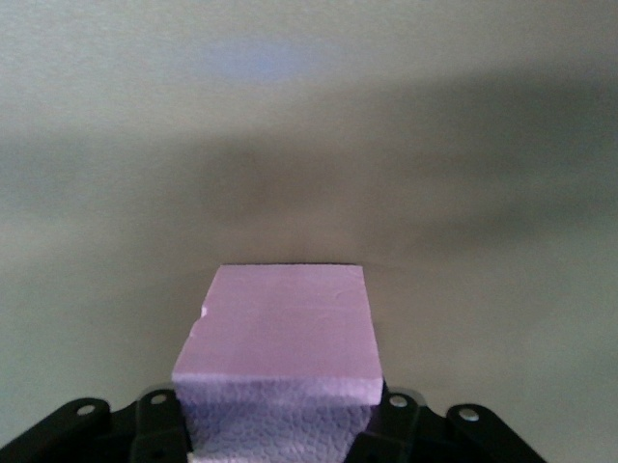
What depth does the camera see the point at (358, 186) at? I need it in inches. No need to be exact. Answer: about 6 in
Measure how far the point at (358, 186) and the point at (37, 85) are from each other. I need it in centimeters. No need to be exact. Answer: about 12 cm
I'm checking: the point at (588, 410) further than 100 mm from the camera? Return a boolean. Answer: true
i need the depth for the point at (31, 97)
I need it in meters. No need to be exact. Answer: about 0.13 m
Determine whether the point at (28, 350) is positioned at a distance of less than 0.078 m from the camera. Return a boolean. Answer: false
